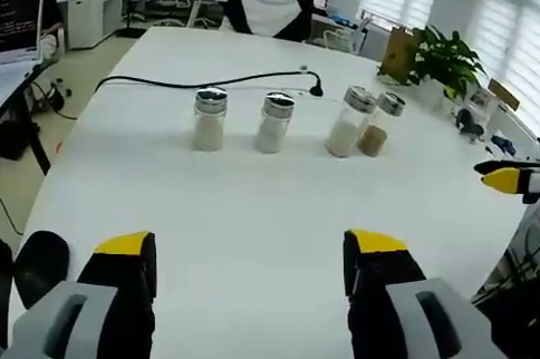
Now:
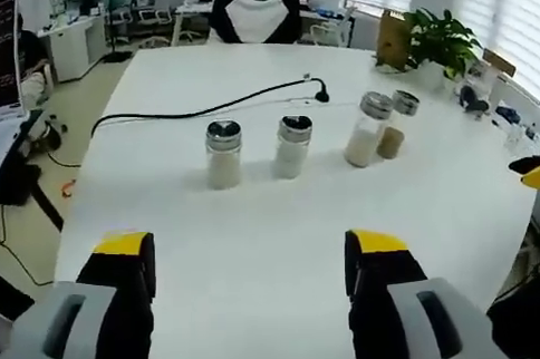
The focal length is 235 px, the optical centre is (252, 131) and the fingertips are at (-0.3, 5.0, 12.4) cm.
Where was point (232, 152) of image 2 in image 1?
[217, 115]
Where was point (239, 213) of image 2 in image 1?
[215, 173]
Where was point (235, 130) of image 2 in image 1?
[222, 96]
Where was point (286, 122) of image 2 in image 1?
[270, 98]
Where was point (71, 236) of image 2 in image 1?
[56, 182]
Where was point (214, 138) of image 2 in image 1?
[202, 101]
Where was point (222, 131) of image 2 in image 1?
[211, 95]
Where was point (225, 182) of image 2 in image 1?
[208, 145]
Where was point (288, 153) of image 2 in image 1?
[270, 128]
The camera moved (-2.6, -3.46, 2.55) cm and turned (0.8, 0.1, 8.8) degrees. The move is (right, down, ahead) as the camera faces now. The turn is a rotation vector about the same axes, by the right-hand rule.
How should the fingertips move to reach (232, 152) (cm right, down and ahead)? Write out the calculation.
Same point in image 1: (217, 115)
Lens distortion: small
Without the rotation = (217, 115) rotated by (-0.8, -0.1, -8.8) degrees = (215, 124)
Disparity in y = 124 - 152 = -28 px
Pixels from centre = 124 - 131 = -7 px
Depth = (focal length * move down - pixels from centre * move ahead) / disparity = (235 * (-3.46) - (-7) * 2.55) / (-28) = (-813.1 - (-17.85)) / (-28) = -795.25 / (-28) = 28.4 cm
Right of the camera = (x - centre x) * depth / focal length = (232 - 252) * 28.4 / 235 = -2.4 cm
Down from the camera = (y - centre y) * depth / focal length = (152 - 131) * 28.4 / 235 = 2.5 cm
From the fingertips = (right, down, depth) - fingertips = (-2.4, 2.5, 28.4) - (-0.3, 5.0, 12.4) = (-2.1, -2.5, 16.0) cm
Would closing now pinch that exact spot? no
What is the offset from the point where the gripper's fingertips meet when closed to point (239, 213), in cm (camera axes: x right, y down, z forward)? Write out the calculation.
Same point in image 1: (215, 173)
Lens distortion: too large to triangulate
Depth: about 28.9 cm
Right of the camera: about -1.7 cm
Down from the camera: about 10.5 cm
From the fingertips = (right, down, depth) - fingertips = (-1.7, 10.5, 28.9) - (-0.3, 5.0, 12.4) = (-1.4, 5.5, 16.5) cm
Would closing now pinch that exact spot? no
